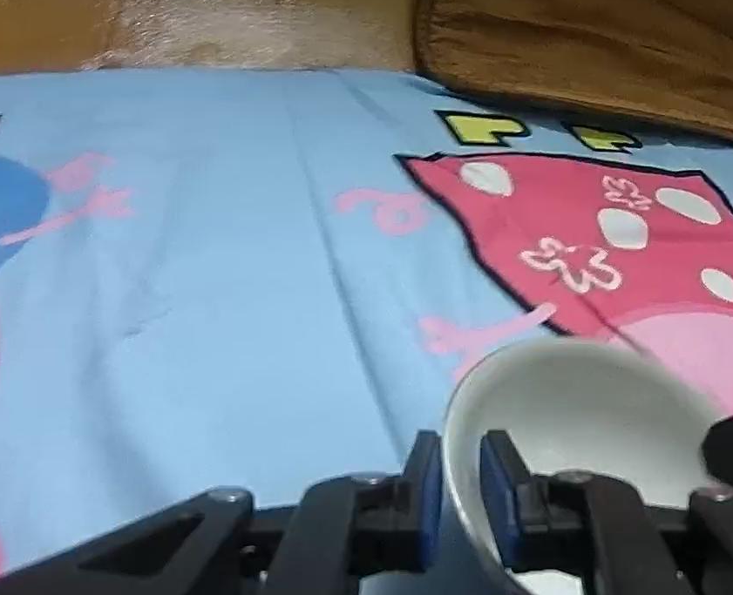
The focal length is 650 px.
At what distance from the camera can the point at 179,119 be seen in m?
0.30

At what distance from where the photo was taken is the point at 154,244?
0.765ft

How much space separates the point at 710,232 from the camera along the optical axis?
12.53 inches

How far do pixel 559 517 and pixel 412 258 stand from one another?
0.17 meters

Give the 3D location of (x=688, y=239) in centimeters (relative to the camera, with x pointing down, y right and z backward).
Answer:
(-3.1, 16.7, -30.8)

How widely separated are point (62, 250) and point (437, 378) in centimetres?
14.3

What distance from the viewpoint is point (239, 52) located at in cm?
38.0

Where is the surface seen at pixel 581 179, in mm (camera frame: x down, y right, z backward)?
(-64, 114, -331)

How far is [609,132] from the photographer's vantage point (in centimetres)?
39.8

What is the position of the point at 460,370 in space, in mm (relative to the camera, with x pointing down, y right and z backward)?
(25, 31, -215)

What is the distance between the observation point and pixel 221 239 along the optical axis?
0.795ft

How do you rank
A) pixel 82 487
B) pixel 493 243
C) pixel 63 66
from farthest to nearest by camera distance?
1. pixel 63 66
2. pixel 493 243
3. pixel 82 487

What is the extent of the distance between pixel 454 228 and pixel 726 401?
5.27 inches

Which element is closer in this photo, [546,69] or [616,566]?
[616,566]

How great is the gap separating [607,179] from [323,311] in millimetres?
199

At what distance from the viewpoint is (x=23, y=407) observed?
0.563ft

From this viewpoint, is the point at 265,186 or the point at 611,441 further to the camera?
the point at 265,186

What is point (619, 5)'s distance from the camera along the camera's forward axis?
1.469ft

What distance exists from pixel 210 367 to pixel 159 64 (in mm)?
239

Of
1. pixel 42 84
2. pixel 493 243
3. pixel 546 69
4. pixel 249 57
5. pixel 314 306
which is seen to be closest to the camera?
pixel 314 306

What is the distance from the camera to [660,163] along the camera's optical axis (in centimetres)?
37.3

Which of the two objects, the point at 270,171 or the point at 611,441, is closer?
the point at 611,441

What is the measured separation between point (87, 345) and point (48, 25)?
9.80 inches
